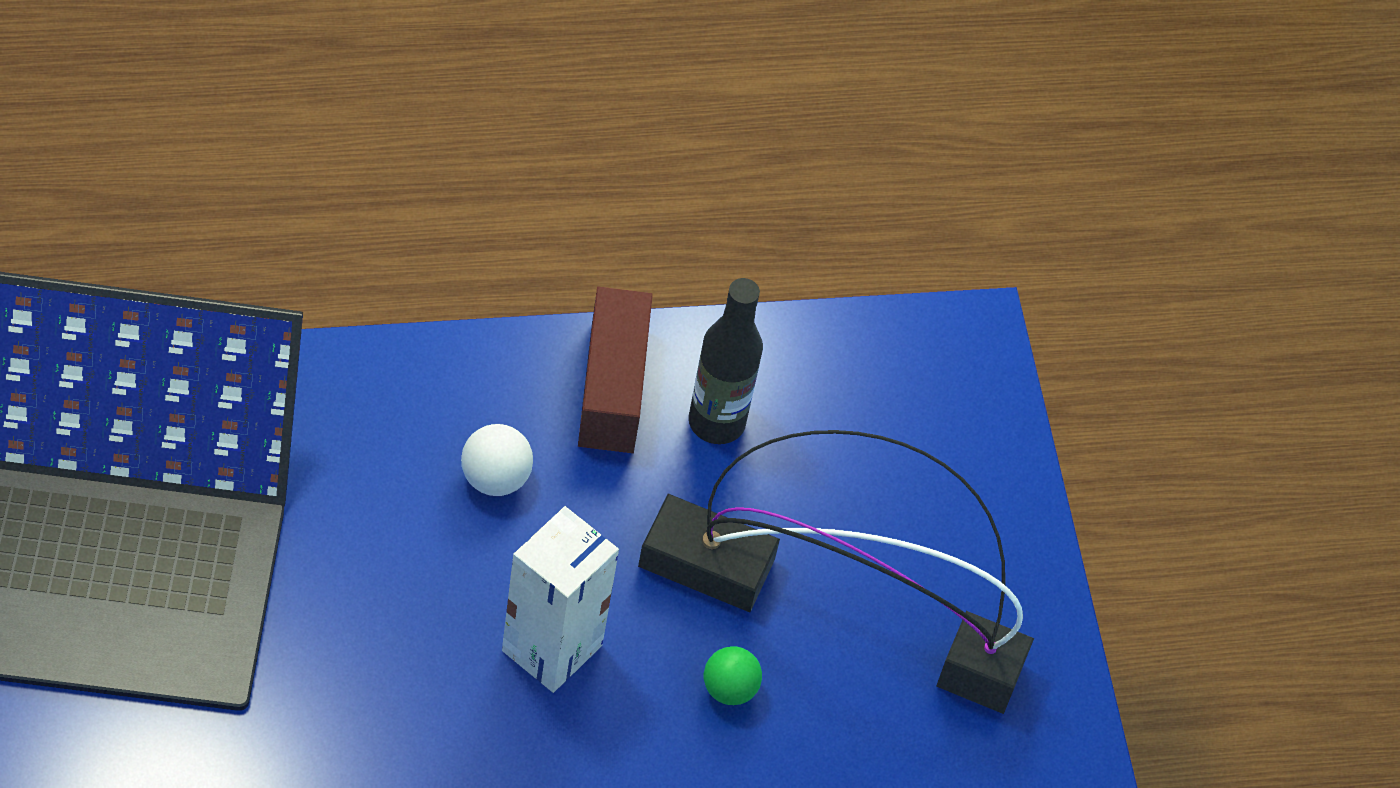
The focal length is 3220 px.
From where the picture was taken, the laptop at [140, 487] is about 10.4 feet away.
The bottle at [728, 368] lies at roughly 10.4 feet from the camera.
From the look of it, the ball at [732, 675] is 10.1 feet from the camera.
The z-distance from the camera to the point at [607, 397] is 10.6 feet.
The depth of the block at [615, 370] is 10.6 feet.
Of the point at [324, 285] and the point at [602, 303], the camera is closer to the point at [602, 303].
The point at [75, 574] lies at roughly 10.2 feet from the camera.
